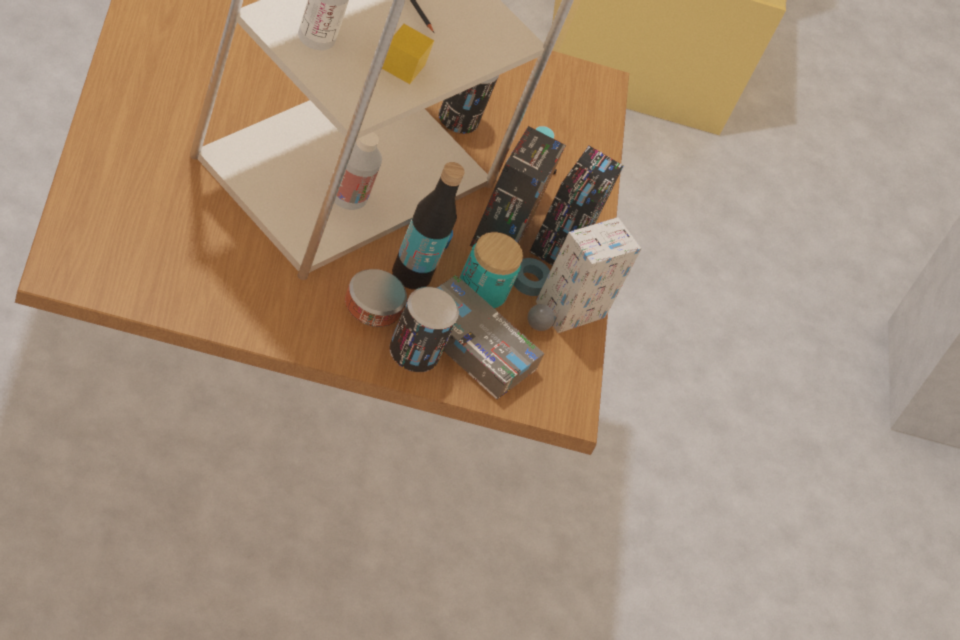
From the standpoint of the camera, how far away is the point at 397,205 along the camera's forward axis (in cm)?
333.9

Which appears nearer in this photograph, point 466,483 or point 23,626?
point 23,626

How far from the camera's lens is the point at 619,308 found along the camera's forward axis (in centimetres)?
452.6

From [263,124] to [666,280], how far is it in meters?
1.453

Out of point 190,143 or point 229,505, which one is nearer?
point 190,143

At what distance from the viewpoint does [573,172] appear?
10.747ft

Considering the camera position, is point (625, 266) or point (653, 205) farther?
point (653, 205)

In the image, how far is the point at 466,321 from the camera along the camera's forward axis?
3.199 m

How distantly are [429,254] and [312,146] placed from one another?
294 mm

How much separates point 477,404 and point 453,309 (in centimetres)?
14.7

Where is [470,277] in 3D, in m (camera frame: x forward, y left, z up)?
(3.241, 0.014, 0.062)

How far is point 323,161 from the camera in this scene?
3.352 m

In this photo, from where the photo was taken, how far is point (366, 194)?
329.2 centimetres

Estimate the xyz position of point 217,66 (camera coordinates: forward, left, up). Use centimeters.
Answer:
(315.4, 37.1, 35.8)

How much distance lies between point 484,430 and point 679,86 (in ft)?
3.368

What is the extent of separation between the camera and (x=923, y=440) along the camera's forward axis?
453.8 cm

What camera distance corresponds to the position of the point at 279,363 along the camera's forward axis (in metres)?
3.118
